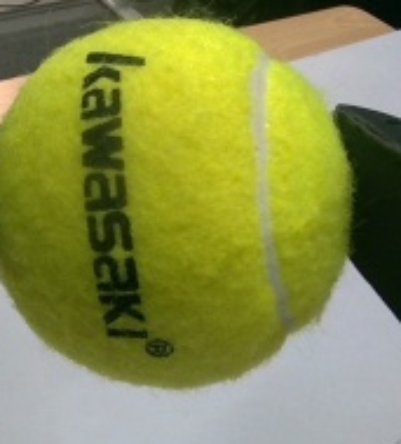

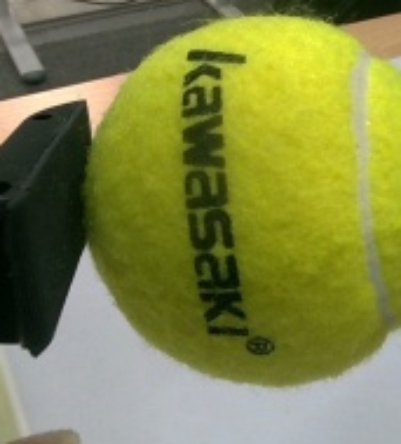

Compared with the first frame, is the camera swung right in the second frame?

no

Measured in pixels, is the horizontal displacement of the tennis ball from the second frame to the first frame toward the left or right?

left

